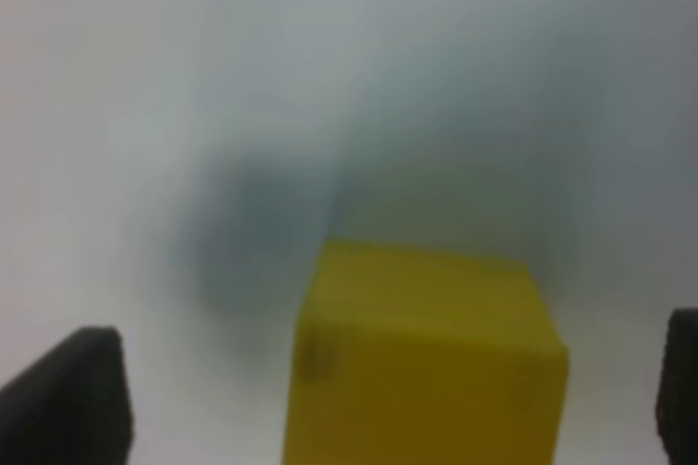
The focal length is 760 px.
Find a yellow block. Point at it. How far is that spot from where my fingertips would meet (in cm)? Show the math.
Where the fingertips would meet: at (376, 355), depth ~ 12.0 cm
Yellow block: at (431, 355), depth ~ 11.1 cm
Forward = object depth - fingertip depth = 11.1 - 12.0 = -0.9 cm
Right of the fingertips ~ 0.8 cm
Down from the fingertips ~ -0.2 cm
Distance = sqrt(forward**2 + right**2 + down**2) = sqrt((-0.9)**2 + 0.8**2 + (-0.2)**2) = 1.2 cm
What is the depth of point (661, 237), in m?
0.150
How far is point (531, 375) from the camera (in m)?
0.110
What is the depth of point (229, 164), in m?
0.150
